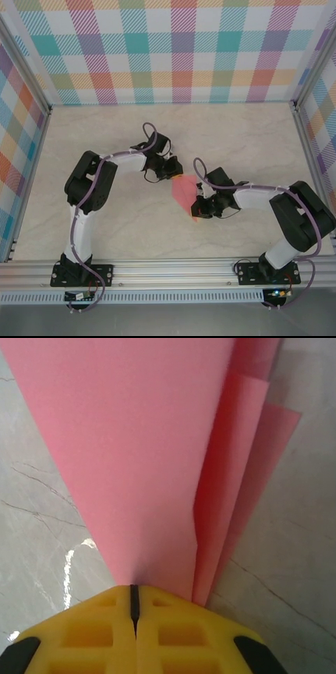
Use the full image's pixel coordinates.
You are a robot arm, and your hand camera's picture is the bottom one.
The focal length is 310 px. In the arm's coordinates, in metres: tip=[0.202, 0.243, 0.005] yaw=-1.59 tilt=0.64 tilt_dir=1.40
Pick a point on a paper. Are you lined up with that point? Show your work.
Paper: at (136, 432)
Spot straight below the gripper: (140, 599)
Error right in the image ≈ 0.001 m
Error up in the image ≈ 0.052 m
Image right, in the arm's axes = (cos(yaw), sin(yaw)) = (cos(-1.59), sin(-1.59)) = (-0.019, -1.000)
Image up, in the arm's axes = (-sin(yaw), cos(yaw)) = (1.000, -0.019)
Move = error right · image right + error up · image up = 0.001 · (-0.019, -1.000) + 0.052 · (1.000, -0.019) = (0.052, -0.002) m
Target = tip + move = (0.202, 0.243) + (0.052, -0.002) = (0.254, 0.241) m
Distance to move = √(0.052² + (-0.002)²) = 0.052 m
Lined up (within 0.02 m)? 0.052 ≥ 0.02, so no
